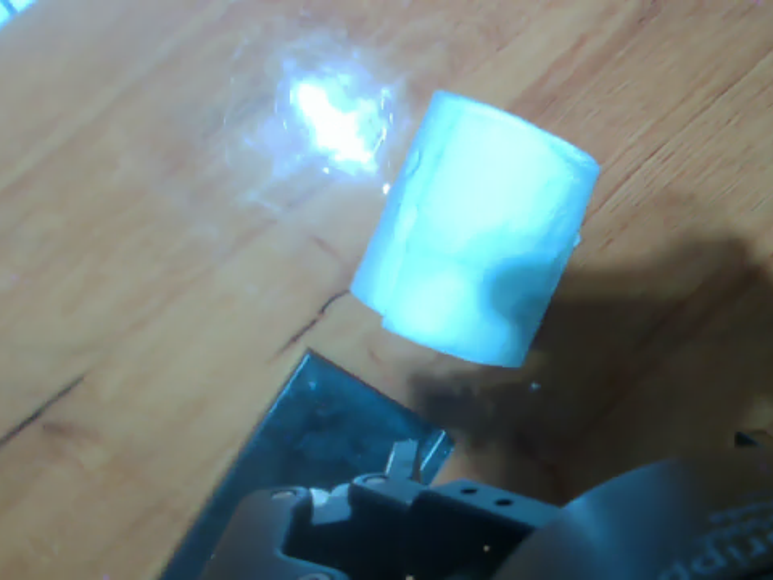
Question: Quick one: depth of the toilet paper near 474,236? Answer in m.
Answer: ~0.323 m.

Question: Tell me how wide the toilet paper near 474,236 is. Answer in m.
Answer: ~0.090 m.

